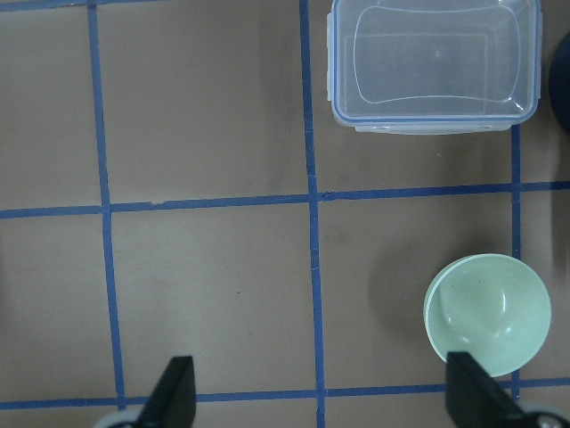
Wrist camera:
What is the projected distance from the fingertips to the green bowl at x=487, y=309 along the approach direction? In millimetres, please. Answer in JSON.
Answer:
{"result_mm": 322}
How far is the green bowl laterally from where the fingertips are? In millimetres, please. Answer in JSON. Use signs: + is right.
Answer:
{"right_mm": 222}
